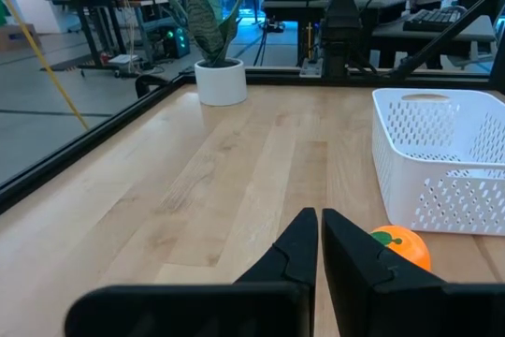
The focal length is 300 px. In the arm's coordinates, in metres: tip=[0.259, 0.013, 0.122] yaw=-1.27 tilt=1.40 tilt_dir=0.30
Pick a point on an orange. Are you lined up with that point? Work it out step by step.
Orange: at (396, 237)
Going straight down, the gripper lands: below the image
Error right in the image ≈ 0.068 m
Error up in the image ≈ 0.090 m
Image right, in the arm's axes = (cos(yaw), sin(yaw)) = (cos(-1.27), sin(-1.27)) = (0.296, -0.955)
Image up, in the arm's axes = (-sin(yaw), cos(yaw)) = (0.955, 0.296)
Move = error right · image right + error up · image up = 0.068 · (0.296, -0.955) + 0.090 · (0.955, 0.296) = (0.106, -0.038) m
Goal = tip + move = (0.259, 0.013) + (0.106, -0.038) = (0.365, -0.025) m
Length of the move = √(0.106² + (-0.038)²) = 0.113 m
Lined up (within 0.02 m)? 0.113 ≥ 0.02, so no
